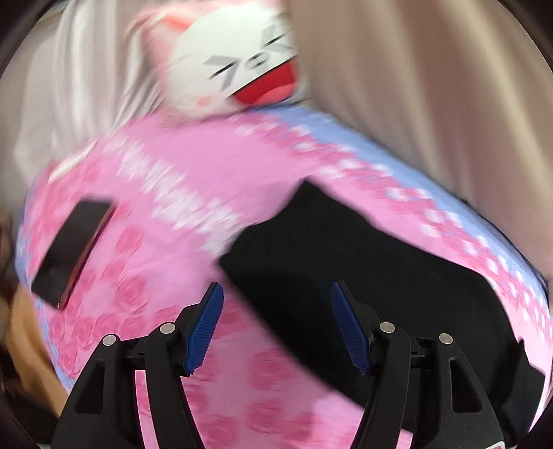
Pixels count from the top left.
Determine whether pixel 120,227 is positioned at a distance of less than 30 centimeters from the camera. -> yes
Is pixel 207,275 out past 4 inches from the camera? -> yes
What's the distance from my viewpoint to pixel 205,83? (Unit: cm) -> Close to 34.4 centimeters.
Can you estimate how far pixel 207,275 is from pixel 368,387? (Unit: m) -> My estimate is 0.181 meters.
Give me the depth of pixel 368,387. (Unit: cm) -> Roughly 13.5 centimeters.
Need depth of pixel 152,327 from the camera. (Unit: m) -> Maybe 0.150 meters.
